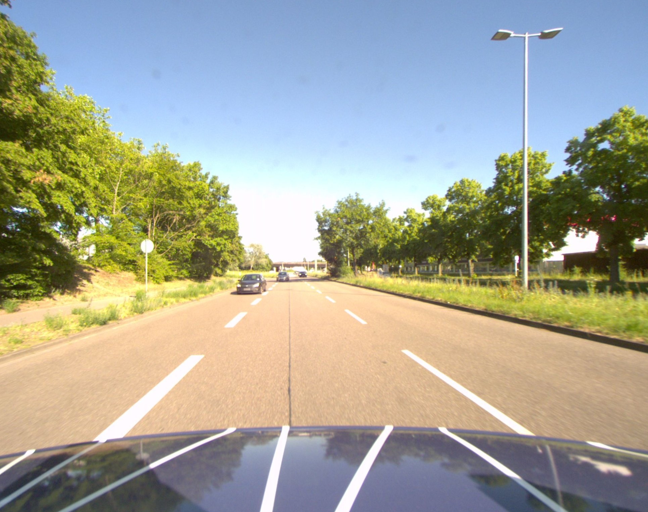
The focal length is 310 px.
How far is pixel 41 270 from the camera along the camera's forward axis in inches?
507

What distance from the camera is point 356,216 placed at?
1382 inches

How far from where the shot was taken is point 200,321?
1000 centimetres

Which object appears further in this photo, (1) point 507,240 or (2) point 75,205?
(1) point 507,240

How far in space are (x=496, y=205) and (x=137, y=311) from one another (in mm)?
39824

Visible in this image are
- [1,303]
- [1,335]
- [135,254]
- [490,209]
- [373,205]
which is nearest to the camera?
[1,335]

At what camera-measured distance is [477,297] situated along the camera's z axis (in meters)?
13.1

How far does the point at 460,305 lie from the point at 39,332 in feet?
42.7

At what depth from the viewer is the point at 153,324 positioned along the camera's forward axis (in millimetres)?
9460

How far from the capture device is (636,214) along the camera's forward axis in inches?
1039

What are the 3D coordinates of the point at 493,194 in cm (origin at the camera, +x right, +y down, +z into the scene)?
(1934, -698, 3916)

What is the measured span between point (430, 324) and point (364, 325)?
78.0 inches

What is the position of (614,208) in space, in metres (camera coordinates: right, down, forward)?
(22.49, -3.63, 27.50)

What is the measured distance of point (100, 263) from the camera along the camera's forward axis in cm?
1938

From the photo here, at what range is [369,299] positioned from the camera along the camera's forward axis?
1718cm

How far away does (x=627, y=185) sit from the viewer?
26929 millimetres

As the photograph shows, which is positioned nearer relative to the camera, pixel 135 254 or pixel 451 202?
pixel 135 254

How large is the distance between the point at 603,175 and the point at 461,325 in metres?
26.7

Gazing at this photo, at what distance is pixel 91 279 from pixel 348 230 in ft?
82.1

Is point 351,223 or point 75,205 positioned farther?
point 351,223

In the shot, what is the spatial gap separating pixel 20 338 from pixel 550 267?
55505mm

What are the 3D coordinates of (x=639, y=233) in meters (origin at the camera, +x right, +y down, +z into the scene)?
(23.07, -1.51, 26.06)

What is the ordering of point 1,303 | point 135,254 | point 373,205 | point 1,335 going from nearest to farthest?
point 1,335
point 1,303
point 135,254
point 373,205
